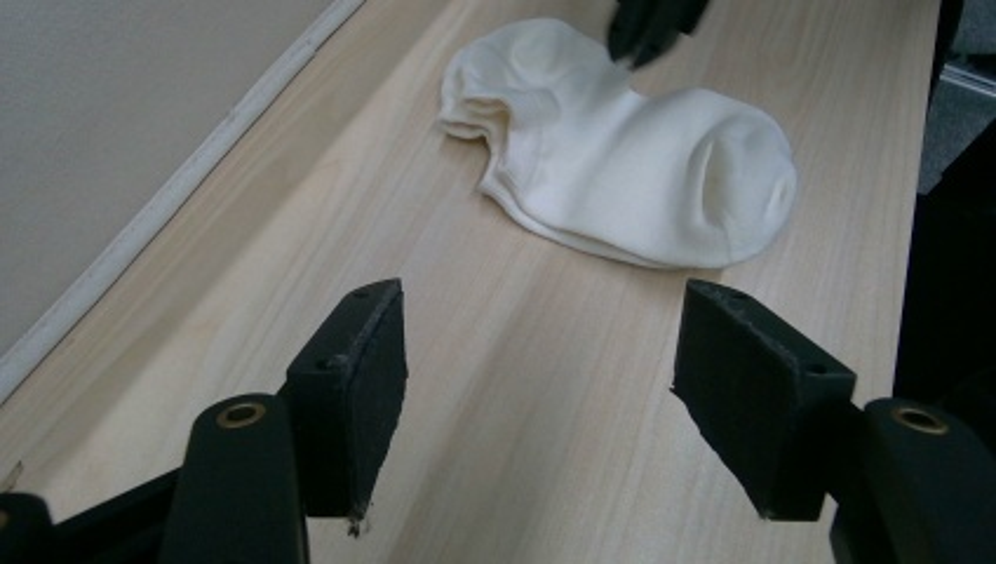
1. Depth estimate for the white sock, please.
roughly 22.2cm
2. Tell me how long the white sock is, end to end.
roughly 15.7cm
